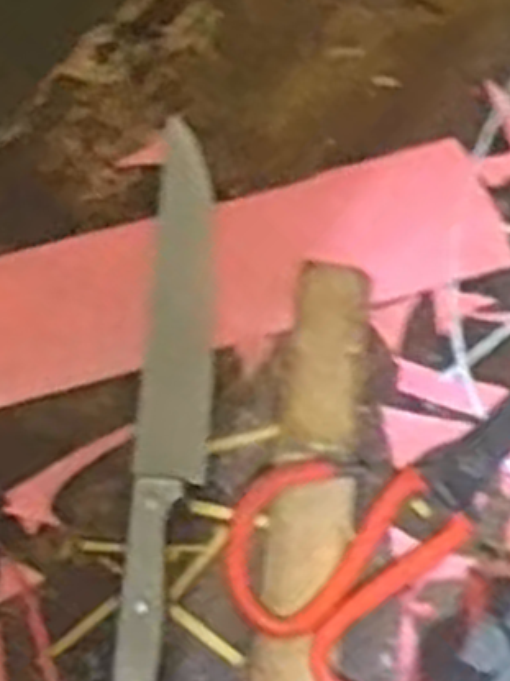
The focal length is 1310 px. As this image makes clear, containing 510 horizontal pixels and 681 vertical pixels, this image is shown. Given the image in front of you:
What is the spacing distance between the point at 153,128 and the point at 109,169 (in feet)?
0.10

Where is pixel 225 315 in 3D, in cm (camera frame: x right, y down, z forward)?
(-1.3, -1.1, 59.0)

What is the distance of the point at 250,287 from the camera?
0.60m

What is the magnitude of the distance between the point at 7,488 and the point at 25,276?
0.10 m

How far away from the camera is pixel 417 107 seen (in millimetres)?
655

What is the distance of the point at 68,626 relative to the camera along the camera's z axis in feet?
1.73

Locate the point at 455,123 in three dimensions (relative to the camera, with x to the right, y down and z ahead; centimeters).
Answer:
(9.8, -10.5, 65.4)

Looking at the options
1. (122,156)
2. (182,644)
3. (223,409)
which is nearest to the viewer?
(182,644)

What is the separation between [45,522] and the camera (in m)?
0.55

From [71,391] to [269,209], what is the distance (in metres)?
0.13

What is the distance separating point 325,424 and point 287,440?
1.8 centimetres

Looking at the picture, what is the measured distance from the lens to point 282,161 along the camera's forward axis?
63.5 centimetres

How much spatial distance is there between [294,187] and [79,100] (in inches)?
4.48

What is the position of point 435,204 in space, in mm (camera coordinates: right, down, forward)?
(85, -64, 629)

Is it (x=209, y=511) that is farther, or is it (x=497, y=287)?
(x=497, y=287)

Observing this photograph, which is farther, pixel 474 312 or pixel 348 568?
pixel 474 312

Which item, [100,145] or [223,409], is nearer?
[223,409]

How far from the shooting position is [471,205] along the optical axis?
0.63 m

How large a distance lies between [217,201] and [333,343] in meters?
0.09

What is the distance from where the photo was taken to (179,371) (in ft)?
1.89

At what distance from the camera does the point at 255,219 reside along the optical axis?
0.62 meters

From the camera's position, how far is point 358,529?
0.54 m

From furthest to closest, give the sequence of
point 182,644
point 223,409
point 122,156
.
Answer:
point 122,156 > point 223,409 > point 182,644
